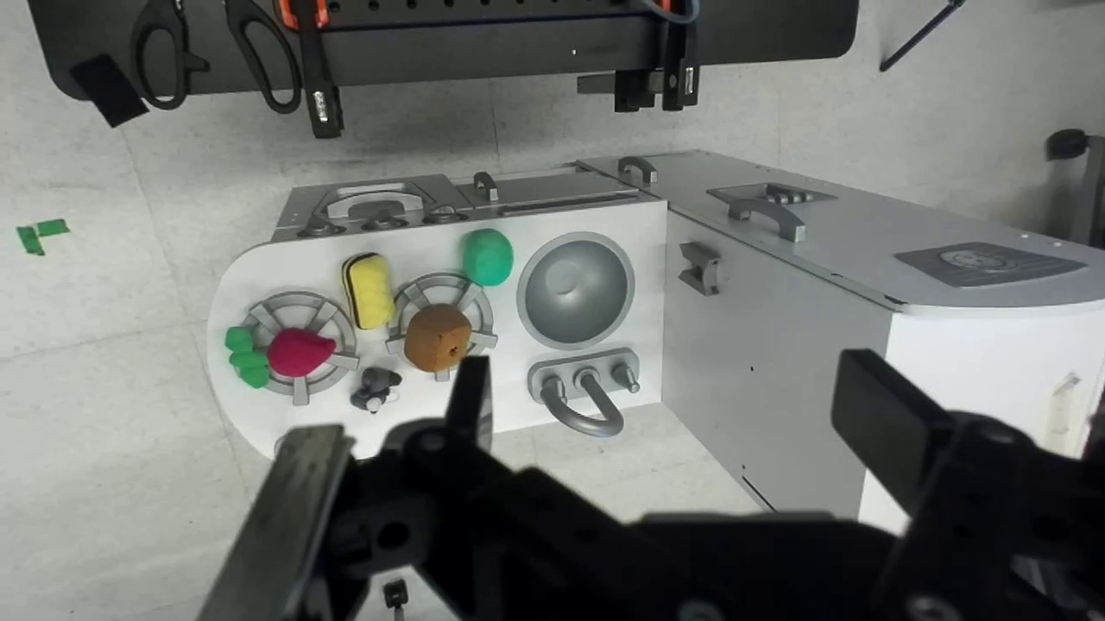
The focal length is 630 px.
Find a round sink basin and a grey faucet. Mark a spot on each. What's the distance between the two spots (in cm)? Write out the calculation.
Round sink basin: at (577, 302), depth: about 86.1 cm
Grey faucet: at (590, 426), depth: about 79.9 cm
Gap in the image plane: about 15.9 cm
Depth gap = 86.1 - 79.9 = 6.2 cm
Straight-line distance = sqrt(gap in the image plane^2 + depth gap^2) = sqrt(15.9^2 + 6.2^2) = 17.1 cm
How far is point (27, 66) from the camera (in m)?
0.953
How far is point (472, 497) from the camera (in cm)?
9.5
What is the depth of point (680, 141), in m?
1.290
